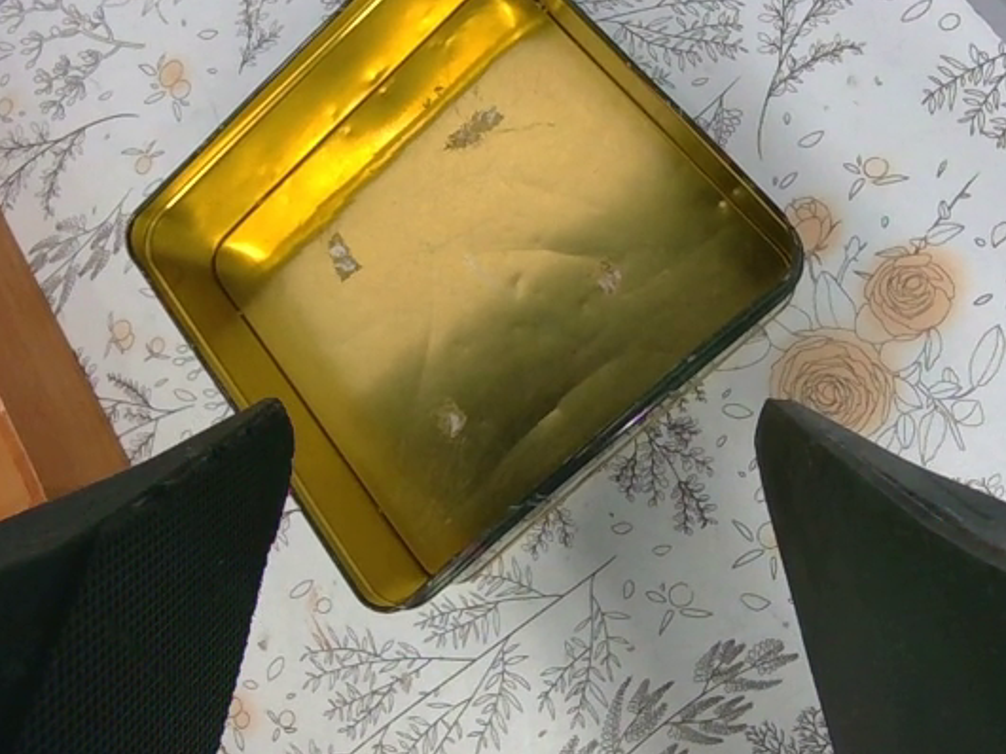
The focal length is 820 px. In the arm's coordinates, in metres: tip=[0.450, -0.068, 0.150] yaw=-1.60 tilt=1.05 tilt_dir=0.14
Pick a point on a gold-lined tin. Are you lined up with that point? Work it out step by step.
Gold-lined tin: at (459, 249)
Spot straight below the gripper: (616, 431)
Gap right in the picture ≈ -0.066 m
Gap up in the picture ≈ 0.068 m
Picture right, in the arm's axes = (cos(yaw), sin(yaw)) = (cos(-1.60), sin(-1.60)) = (-0.029, -1.000)
Picture up, in the arm's axes = (-sin(yaw), cos(yaw)) = (1.000, -0.029)
Move = gap right × picture right + gap up × picture up = -0.066 × (-0.029, -1.000) + 0.068 × (1.000, -0.029) = (0.070, 0.064) m
New position = tip + move = (0.450, -0.068) + (0.070, 0.064) = (0.520, -0.004) m
Distance to move = √(0.070² + 0.064²) = 0.095 m
Lined up (within 0.02 m)? 0.095 ≥ 0.02, so no
